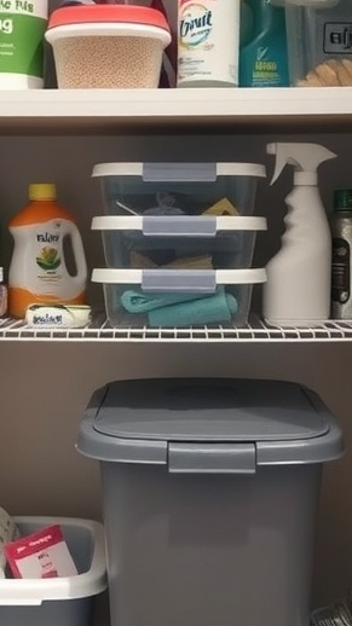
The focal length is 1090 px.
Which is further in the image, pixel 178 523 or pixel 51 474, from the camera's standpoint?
pixel 51 474

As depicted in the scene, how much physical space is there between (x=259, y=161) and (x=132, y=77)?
0.41 meters

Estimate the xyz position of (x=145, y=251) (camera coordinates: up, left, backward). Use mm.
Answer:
(87, 43, -1566)

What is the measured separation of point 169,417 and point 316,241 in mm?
342

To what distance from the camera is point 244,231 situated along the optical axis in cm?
156

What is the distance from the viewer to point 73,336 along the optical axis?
1.51 m

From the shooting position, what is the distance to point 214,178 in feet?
5.09

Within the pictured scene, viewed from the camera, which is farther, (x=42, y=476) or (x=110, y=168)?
(x=42, y=476)

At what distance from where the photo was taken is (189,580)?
57.6 inches

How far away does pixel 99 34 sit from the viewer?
1494 mm

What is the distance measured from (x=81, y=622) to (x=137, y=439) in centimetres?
34

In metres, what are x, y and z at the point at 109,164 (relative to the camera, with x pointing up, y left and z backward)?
(0.21, 0.10, -1.57)

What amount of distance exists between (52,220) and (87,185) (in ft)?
0.71

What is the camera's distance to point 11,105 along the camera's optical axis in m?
1.49

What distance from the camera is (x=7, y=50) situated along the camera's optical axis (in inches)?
60.6

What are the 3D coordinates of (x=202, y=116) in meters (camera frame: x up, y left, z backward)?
(0.27, -0.04, -1.50)

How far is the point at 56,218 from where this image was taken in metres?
1.69

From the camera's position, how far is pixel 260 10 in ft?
5.36

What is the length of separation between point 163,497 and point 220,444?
106mm

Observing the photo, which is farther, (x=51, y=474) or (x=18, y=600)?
(x=51, y=474)

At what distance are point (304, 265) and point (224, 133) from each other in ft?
1.15
